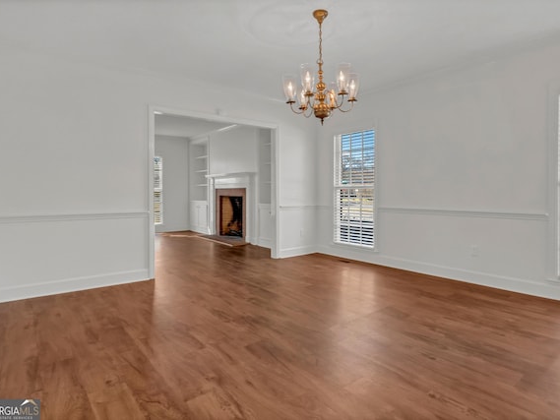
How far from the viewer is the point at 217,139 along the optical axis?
29.3 ft

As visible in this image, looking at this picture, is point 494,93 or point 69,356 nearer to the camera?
point 69,356

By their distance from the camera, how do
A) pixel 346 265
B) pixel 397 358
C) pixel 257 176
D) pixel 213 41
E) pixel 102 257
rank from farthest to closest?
pixel 257 176
pixel 346 265
pixel 102 257
pixel 213 41
pixel 397 358

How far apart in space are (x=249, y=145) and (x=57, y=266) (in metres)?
4.54

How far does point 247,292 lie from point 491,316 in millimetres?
2431

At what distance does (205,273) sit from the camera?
4.95m

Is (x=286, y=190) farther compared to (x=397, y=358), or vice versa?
(x=286, y=190)

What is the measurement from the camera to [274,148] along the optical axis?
5999 millimetres

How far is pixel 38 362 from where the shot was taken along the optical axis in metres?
2.41

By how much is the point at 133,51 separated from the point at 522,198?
4.53 m

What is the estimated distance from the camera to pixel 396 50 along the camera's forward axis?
12.7 feet

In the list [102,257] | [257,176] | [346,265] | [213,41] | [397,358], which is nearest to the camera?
[397,358]

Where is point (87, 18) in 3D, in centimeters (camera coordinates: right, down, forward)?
(-169, -168, 319)

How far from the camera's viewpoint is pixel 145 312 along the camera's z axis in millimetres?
3370

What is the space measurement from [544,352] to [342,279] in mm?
2345

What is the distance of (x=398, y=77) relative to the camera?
4795mm

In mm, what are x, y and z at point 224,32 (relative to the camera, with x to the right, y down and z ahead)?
(-529, -1708, 3466)

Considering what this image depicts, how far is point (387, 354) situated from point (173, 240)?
6.77 meters

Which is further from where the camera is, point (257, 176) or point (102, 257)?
point (257, 176)

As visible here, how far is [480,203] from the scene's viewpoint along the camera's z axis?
4222 mm

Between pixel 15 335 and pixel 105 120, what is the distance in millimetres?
2502

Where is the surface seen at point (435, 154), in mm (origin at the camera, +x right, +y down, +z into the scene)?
(2071, -733, 4684)

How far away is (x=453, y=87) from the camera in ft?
14.6
